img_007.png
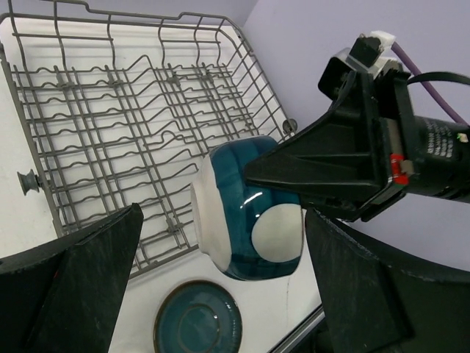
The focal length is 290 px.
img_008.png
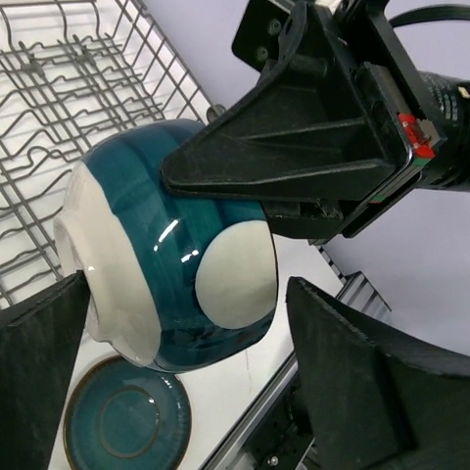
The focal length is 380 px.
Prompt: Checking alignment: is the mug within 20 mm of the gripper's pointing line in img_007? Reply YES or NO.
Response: NO

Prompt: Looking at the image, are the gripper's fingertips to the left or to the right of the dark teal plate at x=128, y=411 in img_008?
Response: Right

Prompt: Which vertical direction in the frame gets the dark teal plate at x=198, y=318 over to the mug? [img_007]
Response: Up

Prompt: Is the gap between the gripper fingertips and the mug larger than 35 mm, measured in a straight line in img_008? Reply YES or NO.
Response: NO

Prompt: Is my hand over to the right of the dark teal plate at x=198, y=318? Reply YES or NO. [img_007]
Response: YES

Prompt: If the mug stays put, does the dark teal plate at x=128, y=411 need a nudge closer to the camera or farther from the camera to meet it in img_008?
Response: Closer

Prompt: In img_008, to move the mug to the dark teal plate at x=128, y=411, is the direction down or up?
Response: Down

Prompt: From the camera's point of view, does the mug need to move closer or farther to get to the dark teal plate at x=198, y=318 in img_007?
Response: Farther

